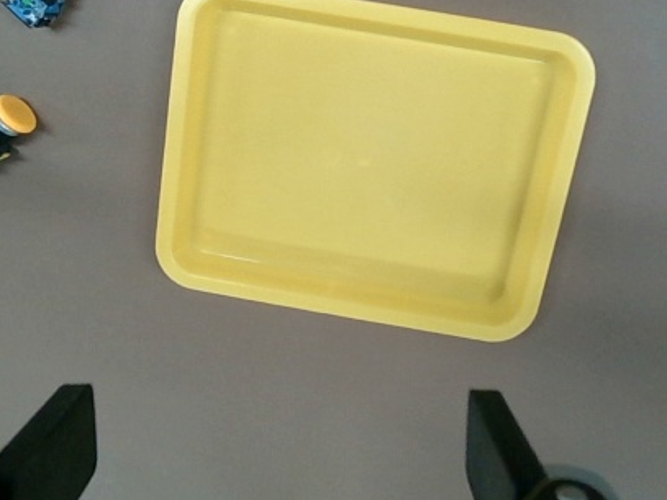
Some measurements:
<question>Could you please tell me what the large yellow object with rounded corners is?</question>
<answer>It is a shallow rectangular tray.</answer>
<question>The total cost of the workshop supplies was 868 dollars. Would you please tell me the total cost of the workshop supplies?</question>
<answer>The total cost of the workshop supplies was 868 dollars.</answer>
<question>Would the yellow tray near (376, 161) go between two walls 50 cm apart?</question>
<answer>yes</answer>
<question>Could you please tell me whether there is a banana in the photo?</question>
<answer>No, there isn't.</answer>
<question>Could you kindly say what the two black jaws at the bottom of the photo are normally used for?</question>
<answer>They are normally used for gripping and picking up objects.</answer>
